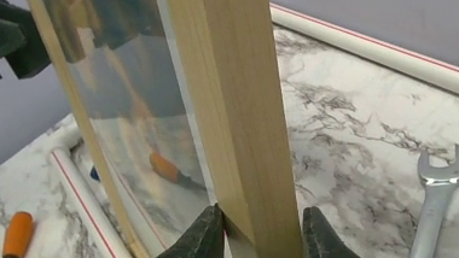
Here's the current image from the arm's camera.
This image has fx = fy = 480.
Question: Does the wrench @ (440, 181) sit on the left-hand side of the gripper in this picture? Return a boolean.
Answer: false

Question: Along the direction of approach, how far does the wrench @ (440, 181) lie ahead of the tips in inches? No need to be exact. Reply in plain English.
Answer: 7in ahead.

